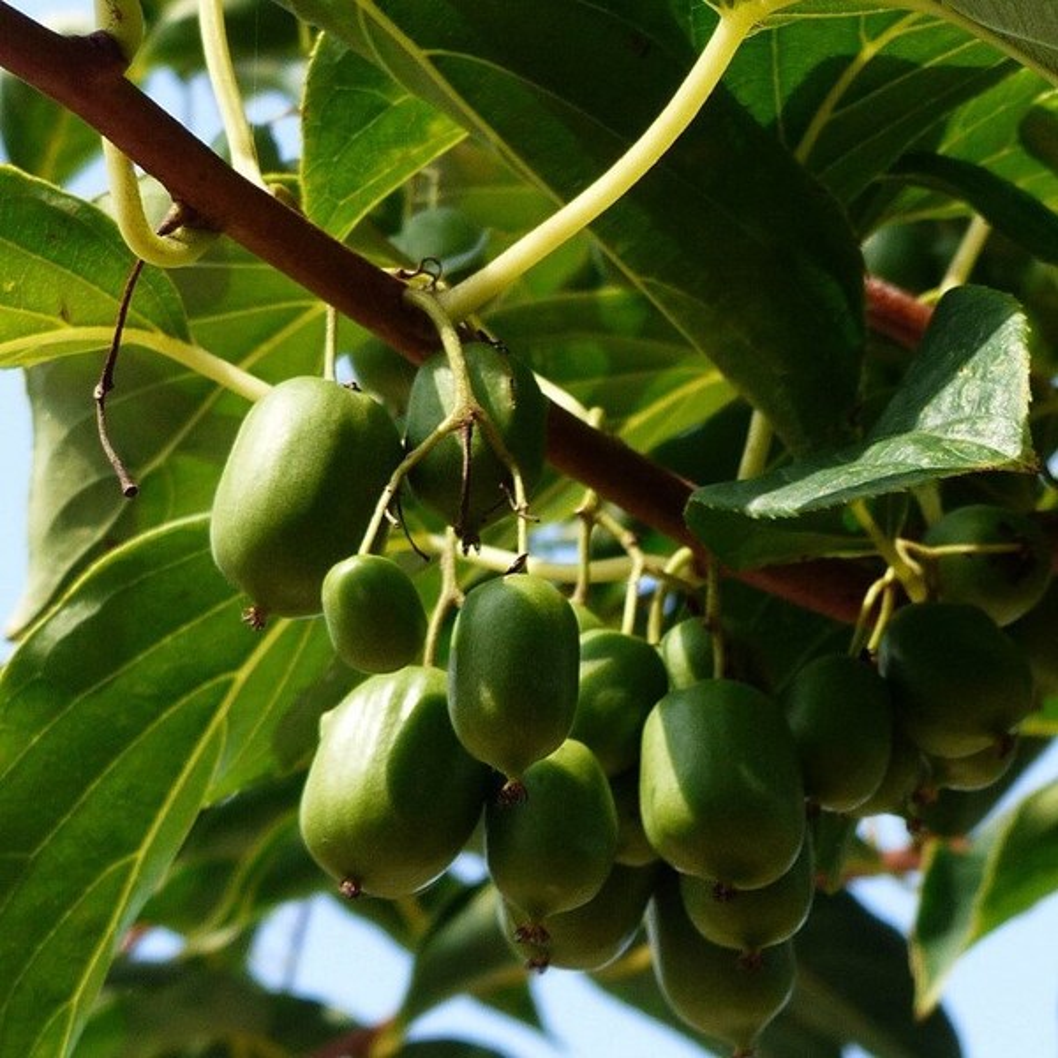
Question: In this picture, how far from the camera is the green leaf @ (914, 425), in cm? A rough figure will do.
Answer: Approx. 35 centimetres

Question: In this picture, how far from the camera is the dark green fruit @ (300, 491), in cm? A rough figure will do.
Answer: Approx. 35 centimetres

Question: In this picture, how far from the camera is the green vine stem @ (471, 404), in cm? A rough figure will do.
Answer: Approx. 35 centimetres

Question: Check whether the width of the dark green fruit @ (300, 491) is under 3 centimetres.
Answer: Yes

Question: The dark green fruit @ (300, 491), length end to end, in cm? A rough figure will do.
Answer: Approx. 3 centimetres

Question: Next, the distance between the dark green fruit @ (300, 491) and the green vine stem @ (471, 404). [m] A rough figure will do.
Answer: Approx. 0.02 metres

